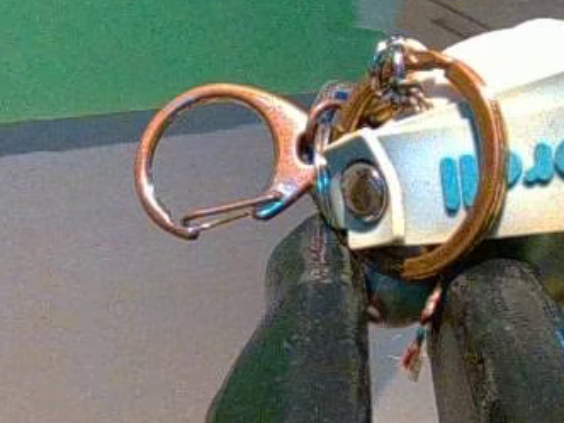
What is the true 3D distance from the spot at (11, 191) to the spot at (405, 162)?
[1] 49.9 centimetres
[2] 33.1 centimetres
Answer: 1
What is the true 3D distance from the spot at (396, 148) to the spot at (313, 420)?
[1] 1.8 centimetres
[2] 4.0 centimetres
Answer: 2
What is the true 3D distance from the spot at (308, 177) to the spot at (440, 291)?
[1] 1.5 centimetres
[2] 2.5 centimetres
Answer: 2
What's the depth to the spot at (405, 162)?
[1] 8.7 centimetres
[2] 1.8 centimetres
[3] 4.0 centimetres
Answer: 1
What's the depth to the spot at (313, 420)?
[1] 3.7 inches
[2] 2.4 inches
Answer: 2
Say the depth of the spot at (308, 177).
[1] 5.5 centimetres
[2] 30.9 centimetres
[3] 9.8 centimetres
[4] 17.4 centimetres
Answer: 3
